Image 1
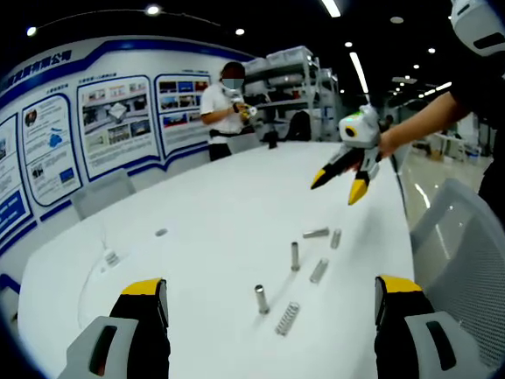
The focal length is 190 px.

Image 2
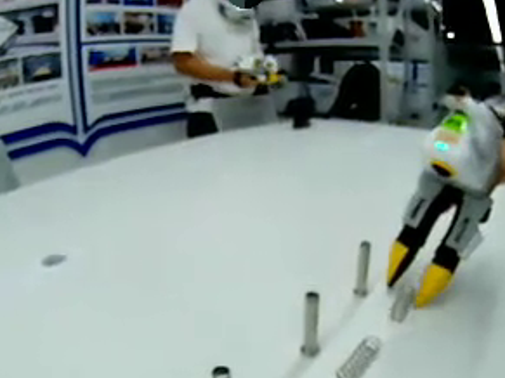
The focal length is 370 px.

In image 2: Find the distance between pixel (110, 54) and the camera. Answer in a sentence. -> It's roughly 2.22 m from the lens.
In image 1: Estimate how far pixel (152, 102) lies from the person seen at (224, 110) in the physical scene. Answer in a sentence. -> It's about 1.08 m.
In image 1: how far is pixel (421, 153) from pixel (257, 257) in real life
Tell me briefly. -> 6.03 m or so.
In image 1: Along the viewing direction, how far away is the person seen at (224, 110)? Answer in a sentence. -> It's 1.56 m away.
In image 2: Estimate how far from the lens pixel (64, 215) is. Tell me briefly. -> Maybe 0.65 m.
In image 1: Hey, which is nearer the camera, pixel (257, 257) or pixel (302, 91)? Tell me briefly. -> pixel (257, 257)
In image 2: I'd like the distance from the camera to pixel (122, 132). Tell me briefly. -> About 2.42 m from the camera.
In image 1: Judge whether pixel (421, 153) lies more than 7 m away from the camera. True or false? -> false
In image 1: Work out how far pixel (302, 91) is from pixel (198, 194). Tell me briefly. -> Straight line: 2.04 m.
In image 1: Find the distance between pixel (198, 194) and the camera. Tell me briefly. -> Estimated at 0.73 m.
